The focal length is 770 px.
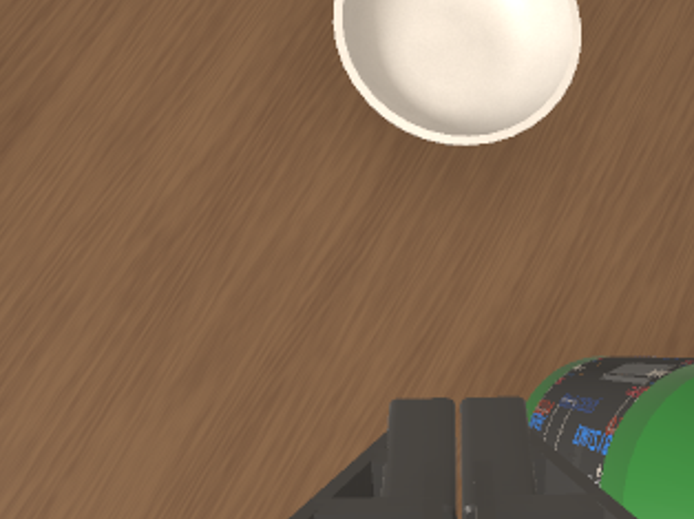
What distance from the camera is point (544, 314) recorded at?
274mm

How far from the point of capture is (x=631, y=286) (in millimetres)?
276

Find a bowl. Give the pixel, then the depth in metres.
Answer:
(456, 25), 0.281 metres

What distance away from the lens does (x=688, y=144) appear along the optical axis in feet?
0.93

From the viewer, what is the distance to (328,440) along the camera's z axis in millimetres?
268

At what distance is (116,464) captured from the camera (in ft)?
0.87

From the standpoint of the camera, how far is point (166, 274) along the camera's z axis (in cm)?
27.3

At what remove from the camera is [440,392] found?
270 millimetres

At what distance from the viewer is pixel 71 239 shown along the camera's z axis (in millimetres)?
273

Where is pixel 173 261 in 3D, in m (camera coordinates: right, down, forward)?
(-0.057, 0.000, 0.273)
